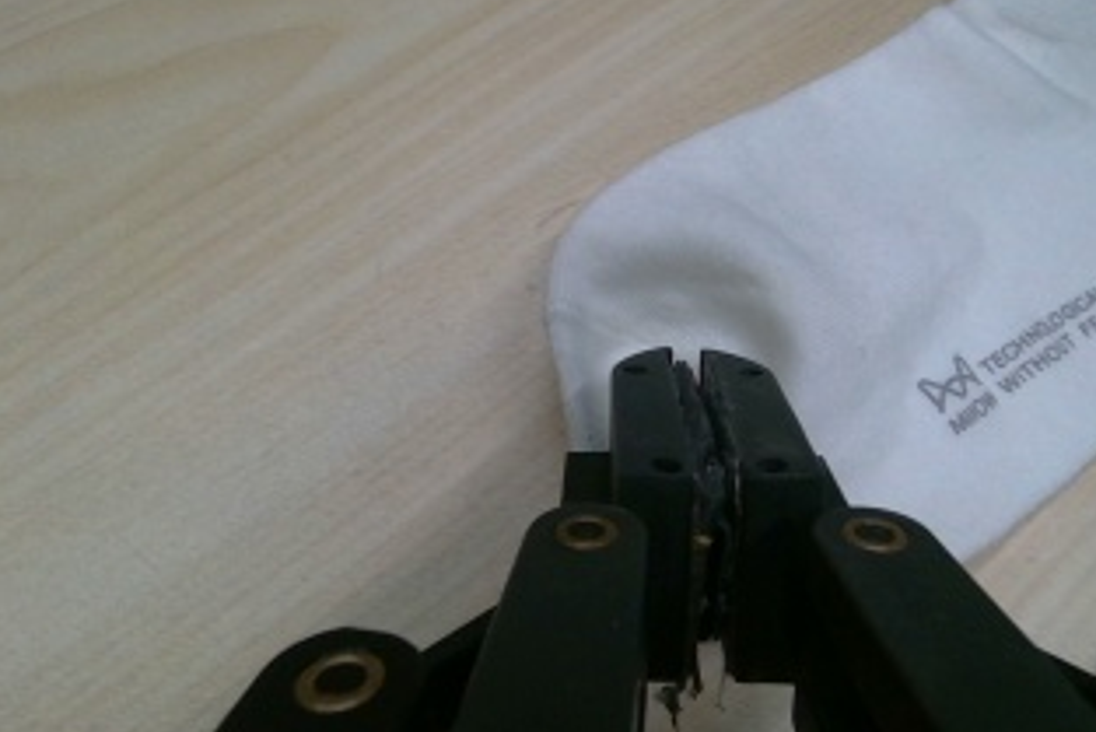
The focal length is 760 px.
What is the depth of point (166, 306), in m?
0.12
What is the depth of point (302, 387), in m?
0.12
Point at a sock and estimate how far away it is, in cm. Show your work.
Location: (982, 232)
Endpoints: (830, 79), (1084, 460)
Span in the image = sqrt((1084 - 830)^2 + (460 - 79)^2) = 458 px
Actual span: about 8.5 cm
Distance = focal length * actual span / span in the image = 760 * 8.5 / 458 = 14.1 cm
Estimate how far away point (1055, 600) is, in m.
0.11
